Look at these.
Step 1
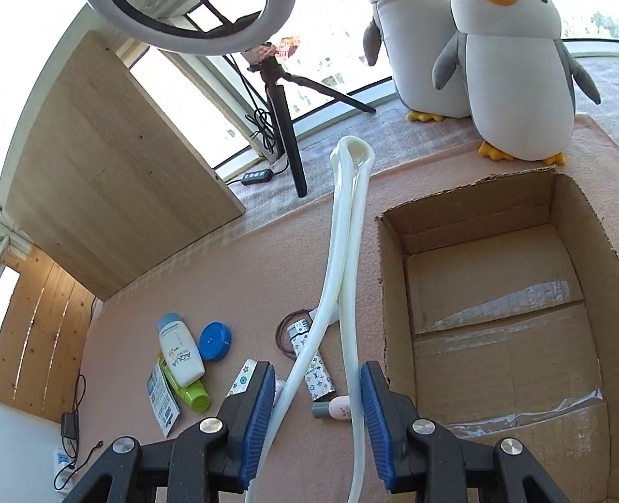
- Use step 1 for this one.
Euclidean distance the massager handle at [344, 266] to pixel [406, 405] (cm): 5.6
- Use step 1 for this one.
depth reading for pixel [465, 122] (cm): 33.2
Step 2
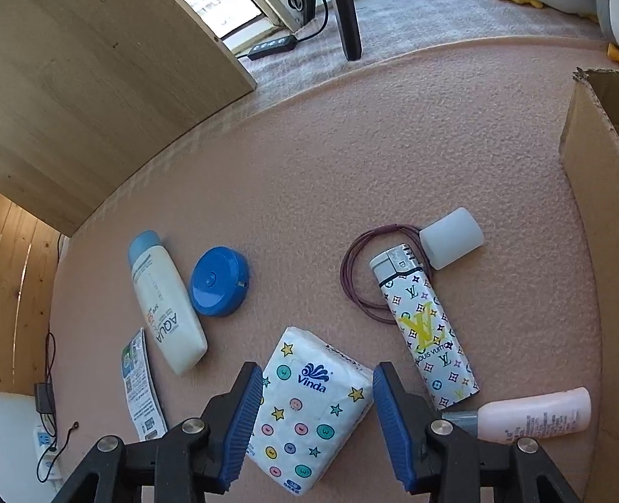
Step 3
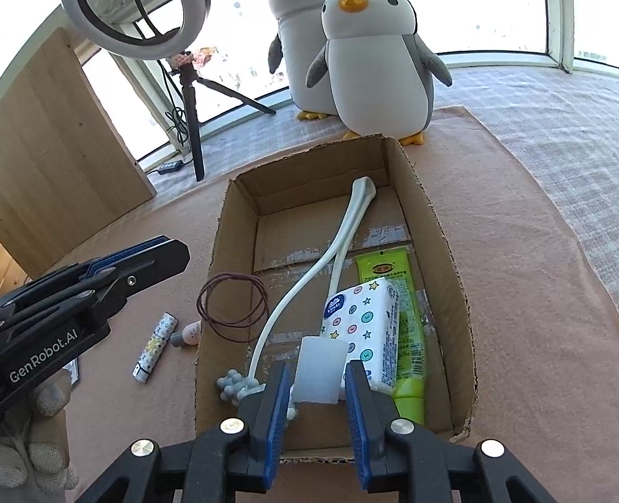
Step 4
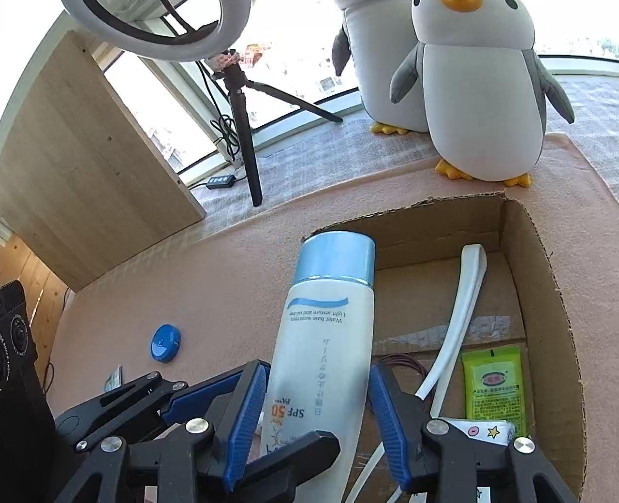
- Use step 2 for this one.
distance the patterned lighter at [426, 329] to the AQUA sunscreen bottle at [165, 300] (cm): 17.8
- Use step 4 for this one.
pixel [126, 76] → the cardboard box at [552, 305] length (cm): 61.9
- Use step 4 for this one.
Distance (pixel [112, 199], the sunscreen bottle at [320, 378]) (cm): 50.5
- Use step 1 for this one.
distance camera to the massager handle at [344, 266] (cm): 11.4
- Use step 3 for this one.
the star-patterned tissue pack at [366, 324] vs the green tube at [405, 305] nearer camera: star-patterned tissue pack
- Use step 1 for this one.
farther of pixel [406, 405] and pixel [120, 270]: pixel [120, 270]
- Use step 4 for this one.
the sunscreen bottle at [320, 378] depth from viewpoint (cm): 10.7
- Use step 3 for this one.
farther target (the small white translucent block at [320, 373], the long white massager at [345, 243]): long white massager
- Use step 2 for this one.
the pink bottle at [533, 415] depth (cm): 8.1
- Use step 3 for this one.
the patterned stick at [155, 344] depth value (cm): 27.3
